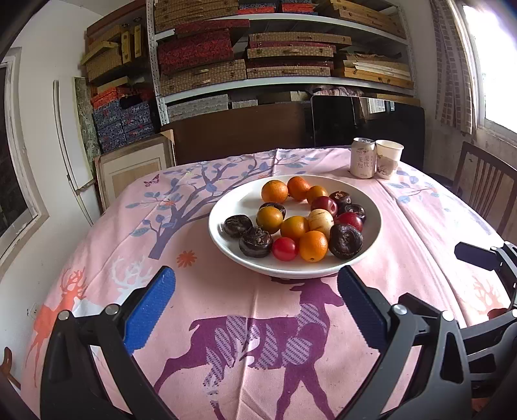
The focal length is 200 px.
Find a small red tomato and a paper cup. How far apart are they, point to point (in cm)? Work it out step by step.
Small red tomato: at (284, 249), depth ≈ 22.4 cm
Paper cup: at (388, 158), depth ≈ 37.4 cm
Difference across the image ≈ 32.1 cm
Depth difference = 37.4 - 22.4 = 15.0 cm
Total distance = √(difference across the image² + depth difference²) = √(32.1² + 15.0²) = 35.4 cm
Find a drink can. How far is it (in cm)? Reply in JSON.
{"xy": [363, 157], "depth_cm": 39.8}
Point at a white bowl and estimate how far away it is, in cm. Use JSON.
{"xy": [239, 194], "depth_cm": 36.0}
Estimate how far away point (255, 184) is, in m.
0.380
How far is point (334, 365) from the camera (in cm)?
12.7
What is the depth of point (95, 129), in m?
1.050
